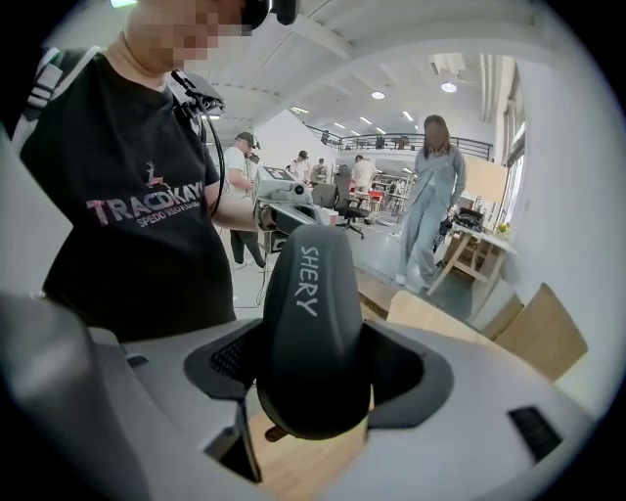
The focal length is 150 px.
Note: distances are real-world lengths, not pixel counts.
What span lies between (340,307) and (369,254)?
6.316 feet

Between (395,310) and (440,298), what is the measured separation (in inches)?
48.17

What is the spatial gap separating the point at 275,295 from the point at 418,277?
6.175ft

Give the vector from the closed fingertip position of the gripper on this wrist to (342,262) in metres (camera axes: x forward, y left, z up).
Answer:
(0.001, -0.029, 0.042)

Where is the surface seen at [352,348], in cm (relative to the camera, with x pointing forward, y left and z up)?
(8.2, -2.5, -6.5)

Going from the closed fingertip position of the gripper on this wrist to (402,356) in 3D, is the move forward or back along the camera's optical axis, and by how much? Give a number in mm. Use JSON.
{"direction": "back", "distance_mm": 47}

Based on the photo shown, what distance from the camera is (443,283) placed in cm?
139.6

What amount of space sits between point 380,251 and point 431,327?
163.1 cm

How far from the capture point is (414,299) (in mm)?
569

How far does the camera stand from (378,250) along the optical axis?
79.13 inches

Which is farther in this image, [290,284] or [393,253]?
[393,253]

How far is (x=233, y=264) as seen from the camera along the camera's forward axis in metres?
1.76

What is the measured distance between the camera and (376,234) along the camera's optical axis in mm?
2505

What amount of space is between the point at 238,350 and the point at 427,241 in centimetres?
159.9

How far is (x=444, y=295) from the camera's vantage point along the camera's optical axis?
123.5cm

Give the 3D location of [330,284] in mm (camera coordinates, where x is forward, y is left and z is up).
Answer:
(97, -12, -25)

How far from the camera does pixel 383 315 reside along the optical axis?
1180 mm

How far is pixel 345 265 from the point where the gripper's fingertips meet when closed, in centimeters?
5.0

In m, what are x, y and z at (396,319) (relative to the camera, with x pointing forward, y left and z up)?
(0.477, -0.313, -0.270)

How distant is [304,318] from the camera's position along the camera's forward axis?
8.6cm

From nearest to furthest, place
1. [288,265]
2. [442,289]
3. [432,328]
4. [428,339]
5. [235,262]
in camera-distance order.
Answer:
[428,339] → [288,265] → [432,328] → [442,289] → [235,262]

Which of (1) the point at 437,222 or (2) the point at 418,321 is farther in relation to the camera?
(1) the point at 437,222

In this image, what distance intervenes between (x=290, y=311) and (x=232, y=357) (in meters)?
0.04

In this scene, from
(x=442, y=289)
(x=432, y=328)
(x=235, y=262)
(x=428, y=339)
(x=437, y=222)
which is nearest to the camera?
(x=428, y=339)

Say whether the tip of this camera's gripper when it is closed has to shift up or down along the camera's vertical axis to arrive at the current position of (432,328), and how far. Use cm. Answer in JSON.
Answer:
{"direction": "down", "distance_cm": 26.0}

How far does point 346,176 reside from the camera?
225.4 cm

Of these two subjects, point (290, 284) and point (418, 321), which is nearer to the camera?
point (290, 284)
